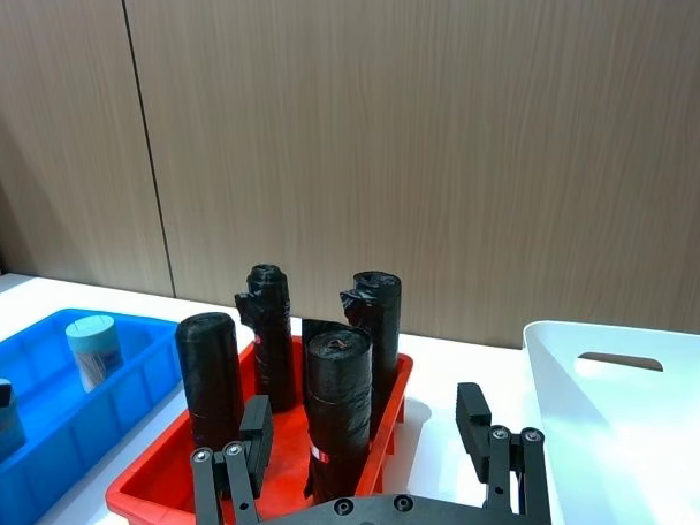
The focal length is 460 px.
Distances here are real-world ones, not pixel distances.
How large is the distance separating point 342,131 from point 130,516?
461 millimetres

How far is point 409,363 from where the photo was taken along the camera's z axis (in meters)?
0.462

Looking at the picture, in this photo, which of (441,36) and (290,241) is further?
(290,241)

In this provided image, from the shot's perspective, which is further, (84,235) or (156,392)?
(84,235)

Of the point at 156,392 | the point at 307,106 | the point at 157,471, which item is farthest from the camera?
the point at 307,106

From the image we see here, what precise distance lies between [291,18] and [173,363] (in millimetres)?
441

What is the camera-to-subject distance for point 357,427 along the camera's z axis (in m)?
0.330

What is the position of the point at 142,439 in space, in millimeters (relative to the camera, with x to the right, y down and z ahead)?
(-213, 182, 465)

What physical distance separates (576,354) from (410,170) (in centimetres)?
28.4

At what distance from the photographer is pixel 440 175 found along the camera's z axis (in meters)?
0.563

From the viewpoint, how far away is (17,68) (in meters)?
0.706

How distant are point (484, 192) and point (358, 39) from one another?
9.35 inches

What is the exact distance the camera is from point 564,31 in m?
0.467

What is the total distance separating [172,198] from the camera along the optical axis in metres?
0.705

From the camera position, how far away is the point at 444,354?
61.1cm

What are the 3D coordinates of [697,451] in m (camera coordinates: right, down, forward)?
(0.331, 0.181, 0.425)

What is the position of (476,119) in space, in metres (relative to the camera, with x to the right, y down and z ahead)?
(0.147, -0.167, 0.526)

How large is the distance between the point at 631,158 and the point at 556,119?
3.57 inches

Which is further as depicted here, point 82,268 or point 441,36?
point 82,268

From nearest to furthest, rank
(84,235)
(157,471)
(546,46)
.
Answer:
(157,471) → (546,46) → (84,235)

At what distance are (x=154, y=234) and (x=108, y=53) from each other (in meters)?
0.272

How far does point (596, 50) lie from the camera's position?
1.522ft

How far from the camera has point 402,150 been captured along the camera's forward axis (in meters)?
0.567
